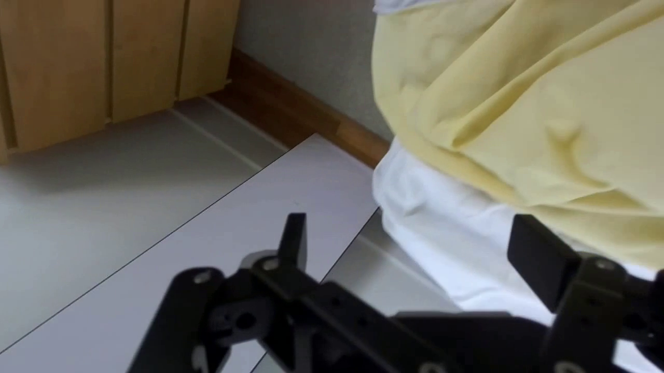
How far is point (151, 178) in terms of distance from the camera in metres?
1.047

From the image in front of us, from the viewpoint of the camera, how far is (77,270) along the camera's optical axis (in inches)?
30.88

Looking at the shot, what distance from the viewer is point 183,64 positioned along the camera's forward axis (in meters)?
1.107

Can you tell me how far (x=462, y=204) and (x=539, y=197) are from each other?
0.139 m

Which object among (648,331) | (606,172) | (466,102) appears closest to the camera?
(648,331)

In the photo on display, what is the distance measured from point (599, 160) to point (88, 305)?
80.2 centimetres

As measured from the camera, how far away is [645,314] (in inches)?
4.37

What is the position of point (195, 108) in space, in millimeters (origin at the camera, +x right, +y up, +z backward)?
(-493, 285, -1358)

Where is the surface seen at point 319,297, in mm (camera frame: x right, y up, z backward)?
(-4, -27, -92)

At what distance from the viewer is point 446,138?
1.300ft

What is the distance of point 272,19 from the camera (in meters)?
1.228

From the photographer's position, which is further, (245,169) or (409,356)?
(245,169)

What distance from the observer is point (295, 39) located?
122.2cm

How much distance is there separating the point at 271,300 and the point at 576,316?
0.245 feet

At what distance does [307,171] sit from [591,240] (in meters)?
0.860

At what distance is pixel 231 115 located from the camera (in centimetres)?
141.2

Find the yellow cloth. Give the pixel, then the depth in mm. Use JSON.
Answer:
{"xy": [529, 103], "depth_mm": 293}

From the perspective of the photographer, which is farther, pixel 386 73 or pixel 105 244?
pixel 105 244
